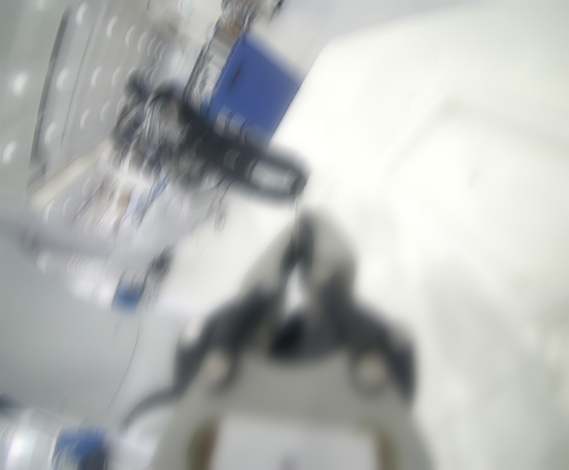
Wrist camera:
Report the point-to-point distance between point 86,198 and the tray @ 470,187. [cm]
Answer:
656.1
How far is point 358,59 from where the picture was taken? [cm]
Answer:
52.4
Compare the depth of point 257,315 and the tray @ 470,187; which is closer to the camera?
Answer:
point 257,315
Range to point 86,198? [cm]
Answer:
457.7
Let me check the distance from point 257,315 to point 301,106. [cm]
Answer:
75.9
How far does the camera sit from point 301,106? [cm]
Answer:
69.9
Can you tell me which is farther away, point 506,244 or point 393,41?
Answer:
point 393,41
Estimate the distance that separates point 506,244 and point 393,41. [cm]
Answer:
48.1
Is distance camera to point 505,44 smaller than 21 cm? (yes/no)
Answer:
No.
